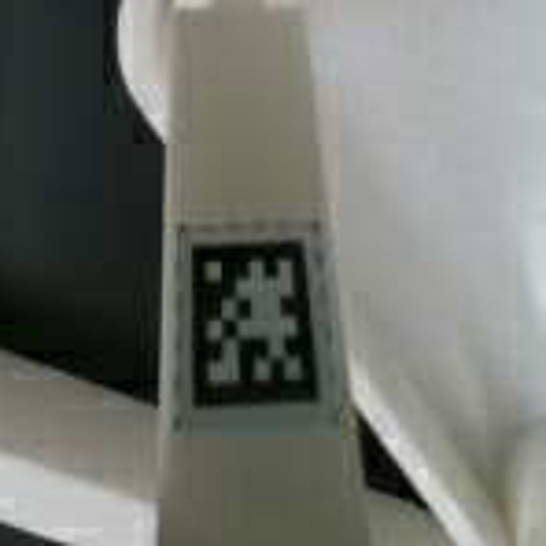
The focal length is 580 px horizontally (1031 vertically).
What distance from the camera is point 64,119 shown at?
0.198 m

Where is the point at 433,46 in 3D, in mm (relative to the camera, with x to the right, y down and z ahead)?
(51, -40, 192)

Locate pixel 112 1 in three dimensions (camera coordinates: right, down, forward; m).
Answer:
(-0.051, -0.049, 0.186)

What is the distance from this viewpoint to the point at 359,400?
0.696ft

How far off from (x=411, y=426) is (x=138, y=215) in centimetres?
11.0

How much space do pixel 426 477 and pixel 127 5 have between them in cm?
14.0

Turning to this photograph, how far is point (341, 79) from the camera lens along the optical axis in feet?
0.640

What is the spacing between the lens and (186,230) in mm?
92

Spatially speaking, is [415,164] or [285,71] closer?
[285,71]

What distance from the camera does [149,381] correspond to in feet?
0.764

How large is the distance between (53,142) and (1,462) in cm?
7.0

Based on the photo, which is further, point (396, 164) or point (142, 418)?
point (142, 418)

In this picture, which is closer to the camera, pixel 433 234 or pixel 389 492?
pixel 433 234

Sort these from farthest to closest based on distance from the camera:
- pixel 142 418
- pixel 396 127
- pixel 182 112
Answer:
1. pixel 142 418
2. pixel 396 127
3. pixel 182 112

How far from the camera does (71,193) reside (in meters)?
0.206

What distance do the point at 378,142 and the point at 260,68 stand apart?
102 millimetres

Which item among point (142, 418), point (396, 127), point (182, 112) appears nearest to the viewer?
point (182, 112)

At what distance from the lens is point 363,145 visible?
0.664 feet

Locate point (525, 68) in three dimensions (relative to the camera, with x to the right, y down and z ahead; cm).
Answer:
(8.1, -3.7, 19.6)

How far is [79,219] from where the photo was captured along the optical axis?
210 millimetres

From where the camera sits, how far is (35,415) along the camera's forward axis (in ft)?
0.713
